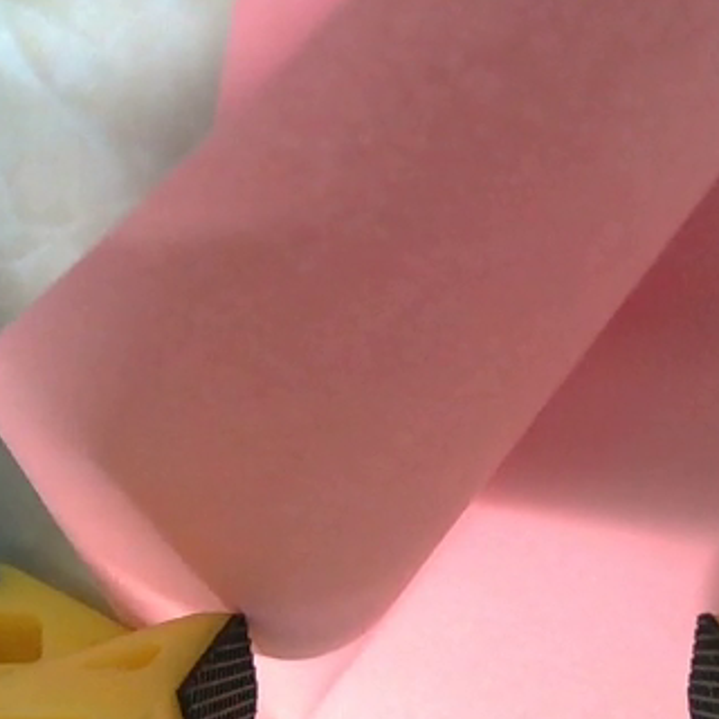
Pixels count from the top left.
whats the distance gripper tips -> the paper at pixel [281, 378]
0.036m in a straight line.
